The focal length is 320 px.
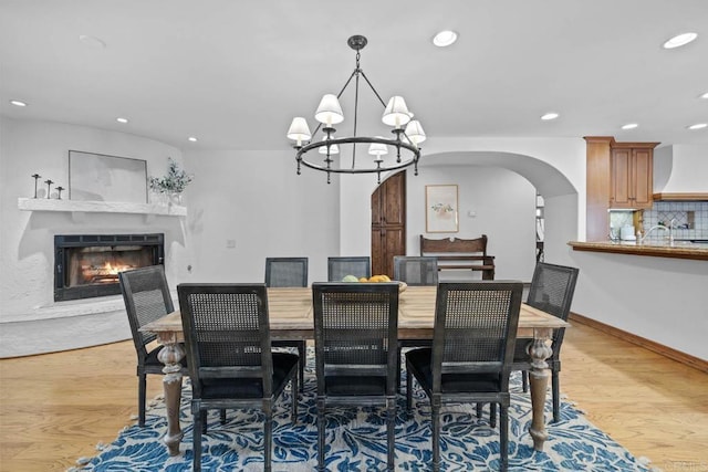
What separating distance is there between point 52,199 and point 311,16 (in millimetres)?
3292

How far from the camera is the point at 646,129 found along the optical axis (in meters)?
3.76

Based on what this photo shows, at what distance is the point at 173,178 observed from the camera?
406 centimetres

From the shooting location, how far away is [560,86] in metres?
2.64

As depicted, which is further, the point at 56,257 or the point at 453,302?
the point at 56,257

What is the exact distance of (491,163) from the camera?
4.68 metres

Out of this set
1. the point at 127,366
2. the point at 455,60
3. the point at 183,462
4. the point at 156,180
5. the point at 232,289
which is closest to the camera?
the point at 232,289

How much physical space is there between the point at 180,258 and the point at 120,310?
3.40 feet

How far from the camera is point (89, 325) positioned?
11.0ft

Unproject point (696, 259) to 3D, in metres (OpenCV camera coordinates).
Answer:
(2.76, 0.19, 2.62)

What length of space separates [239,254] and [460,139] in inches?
132

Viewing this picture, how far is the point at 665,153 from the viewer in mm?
4609

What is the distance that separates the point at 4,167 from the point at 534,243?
7432 mm

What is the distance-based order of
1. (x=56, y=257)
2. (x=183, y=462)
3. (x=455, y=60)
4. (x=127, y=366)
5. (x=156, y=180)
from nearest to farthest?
1. (x=183, y=462)
2. (x=455, y=60)
3. (x=127, y=366)
4. (x=56, y=257)
5. (x=156, y=180)

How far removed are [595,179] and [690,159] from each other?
183 centimetres

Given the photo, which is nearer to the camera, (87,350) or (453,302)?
(453,302)

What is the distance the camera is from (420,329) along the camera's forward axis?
160cm

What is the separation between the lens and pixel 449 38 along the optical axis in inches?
77.1

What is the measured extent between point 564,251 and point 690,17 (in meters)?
2.98

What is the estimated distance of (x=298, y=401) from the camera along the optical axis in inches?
84.7

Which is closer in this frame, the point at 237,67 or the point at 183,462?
the point at 183,462

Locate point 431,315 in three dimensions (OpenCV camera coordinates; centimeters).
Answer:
(42, 43, 173)

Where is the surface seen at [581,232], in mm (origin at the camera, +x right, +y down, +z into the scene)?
(2855, -42, 4074)
